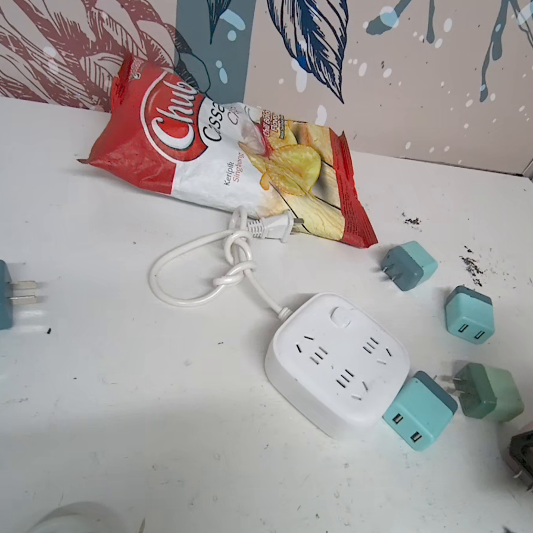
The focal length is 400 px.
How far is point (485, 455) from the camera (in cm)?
33.2
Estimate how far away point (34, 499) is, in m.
0.220
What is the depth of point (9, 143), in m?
0.376
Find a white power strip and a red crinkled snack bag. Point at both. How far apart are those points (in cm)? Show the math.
White power strip: pixel (335, 360), depth ≈ 30.1 cm
Red crinkled snack bag: pixel (216, 155), depth ≈ 37.5 cm
Gap across the image ≈ 20.2 cm
Depth gap = 37.5 - 30.1 = 7.4 cm
Total distance = sqrt(gap across the image^2 + depth gap^2) = sqrt(20.2^2 + 7.4^2) = 21.5 cm
